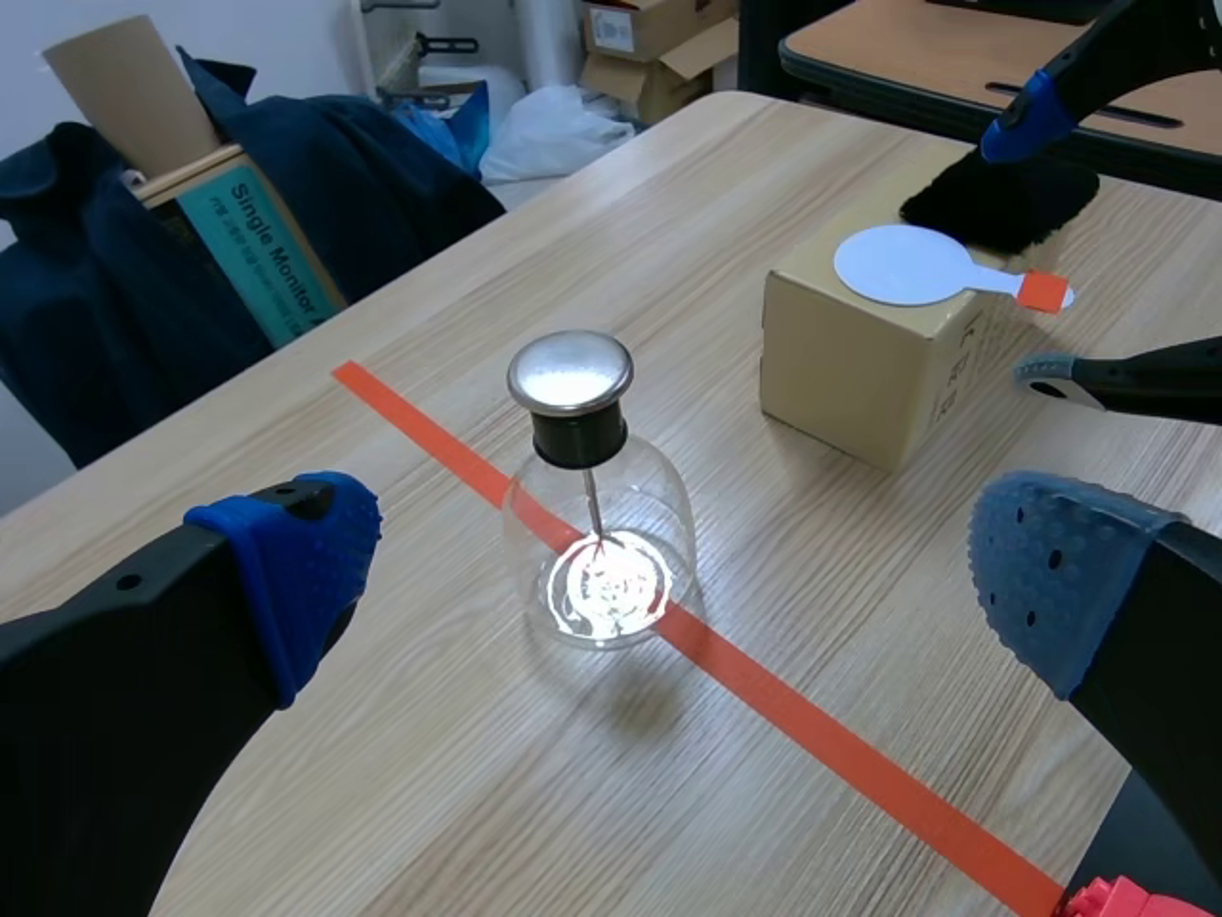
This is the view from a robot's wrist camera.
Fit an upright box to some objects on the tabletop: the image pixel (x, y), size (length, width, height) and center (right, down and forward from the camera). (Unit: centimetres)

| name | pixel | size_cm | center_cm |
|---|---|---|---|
| clear glass jar | [600, 526] | [8.6, 5.7, 15.4] | [-0.7, 2.6, 33.9] |

